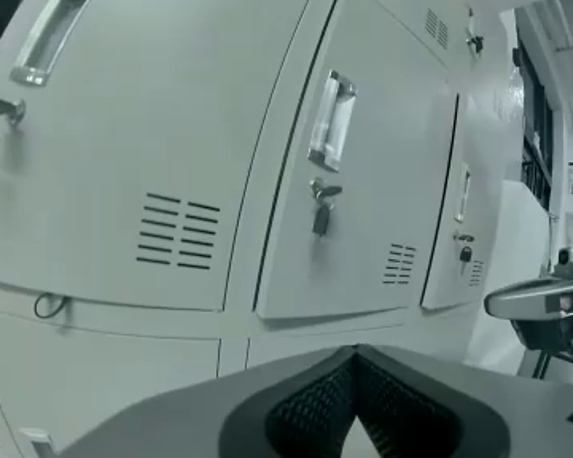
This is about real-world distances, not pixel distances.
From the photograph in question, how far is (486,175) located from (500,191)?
0.400 ft

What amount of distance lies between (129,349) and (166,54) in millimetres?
272

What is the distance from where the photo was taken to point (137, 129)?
7.64 inches

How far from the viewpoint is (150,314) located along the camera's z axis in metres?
0.22

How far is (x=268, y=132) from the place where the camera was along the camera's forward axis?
24.0 cm

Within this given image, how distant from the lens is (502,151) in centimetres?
45.3

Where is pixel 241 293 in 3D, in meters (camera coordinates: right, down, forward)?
(-0.048, 0.066, 0.249)

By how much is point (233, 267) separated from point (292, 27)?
0.881ft

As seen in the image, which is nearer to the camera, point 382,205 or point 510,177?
point 382,205

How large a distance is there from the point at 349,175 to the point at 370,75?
0.14 meters

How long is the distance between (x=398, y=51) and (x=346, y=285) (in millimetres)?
347

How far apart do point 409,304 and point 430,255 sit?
95mm

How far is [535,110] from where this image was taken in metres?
2.75

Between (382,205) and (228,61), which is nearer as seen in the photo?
(228,61)

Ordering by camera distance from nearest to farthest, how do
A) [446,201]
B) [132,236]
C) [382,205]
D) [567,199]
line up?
[132,236]
[382,205]
[446,201]
[567,199]

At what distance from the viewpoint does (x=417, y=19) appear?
303mm

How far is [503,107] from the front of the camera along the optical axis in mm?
458

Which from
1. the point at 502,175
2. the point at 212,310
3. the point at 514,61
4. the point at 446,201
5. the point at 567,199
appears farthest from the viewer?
the point at 567,199

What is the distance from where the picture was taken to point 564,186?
274.9 cm

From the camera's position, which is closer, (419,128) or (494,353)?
(419,128)

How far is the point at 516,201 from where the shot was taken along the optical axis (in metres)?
0.45

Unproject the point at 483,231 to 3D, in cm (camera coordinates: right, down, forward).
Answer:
(43.7, 0.3, 42.9)

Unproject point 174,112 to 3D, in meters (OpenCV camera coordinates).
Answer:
(-0.103, -0.103, 0.204)
